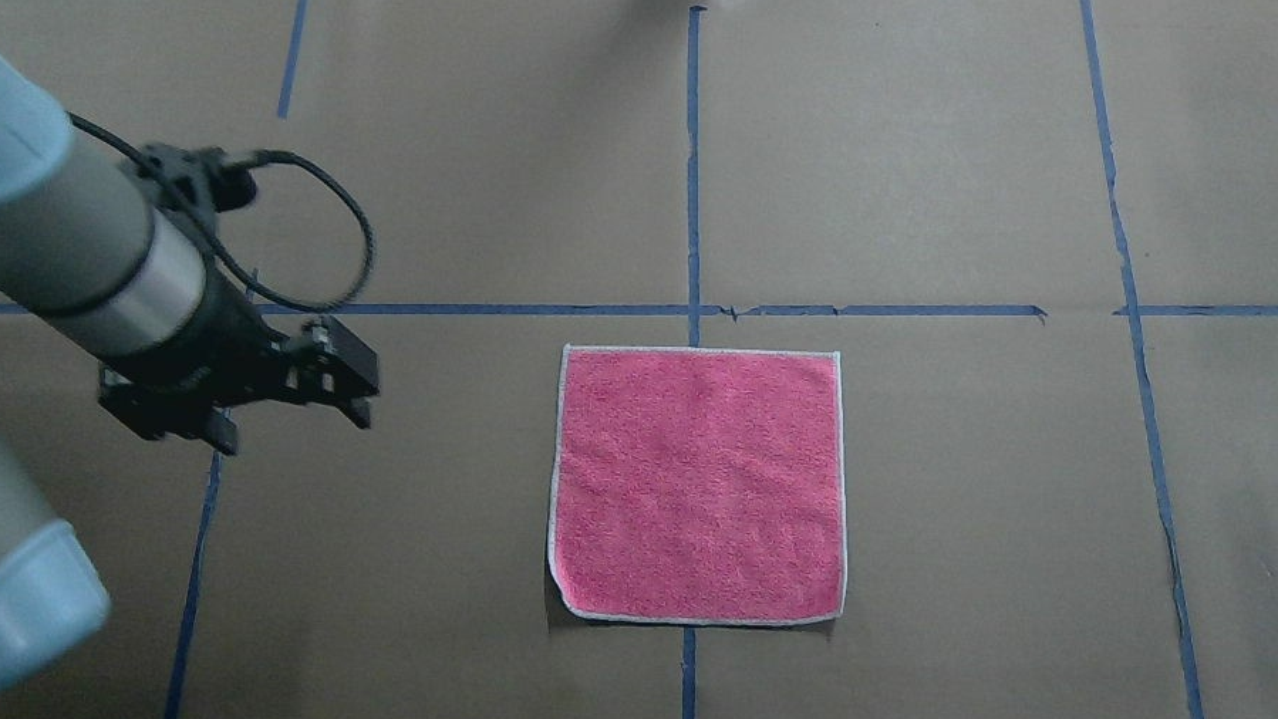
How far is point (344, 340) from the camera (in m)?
0.60
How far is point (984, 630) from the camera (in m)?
0.80
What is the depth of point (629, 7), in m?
1.02
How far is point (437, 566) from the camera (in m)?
0.82
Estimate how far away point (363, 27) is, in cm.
100.4
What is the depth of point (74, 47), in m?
0.99
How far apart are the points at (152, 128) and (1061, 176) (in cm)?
87.8
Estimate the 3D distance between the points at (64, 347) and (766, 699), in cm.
68.5
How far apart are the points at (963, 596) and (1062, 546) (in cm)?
9.4
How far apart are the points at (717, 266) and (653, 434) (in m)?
0.17
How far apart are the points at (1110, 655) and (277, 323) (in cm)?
76.4
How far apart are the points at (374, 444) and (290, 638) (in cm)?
17.2
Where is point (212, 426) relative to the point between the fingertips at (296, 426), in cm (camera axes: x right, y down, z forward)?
-4.4, 0.0, -2.4
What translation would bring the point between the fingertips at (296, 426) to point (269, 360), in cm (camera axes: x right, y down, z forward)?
2.6, -3.8, -9.9
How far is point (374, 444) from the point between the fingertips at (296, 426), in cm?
18.5
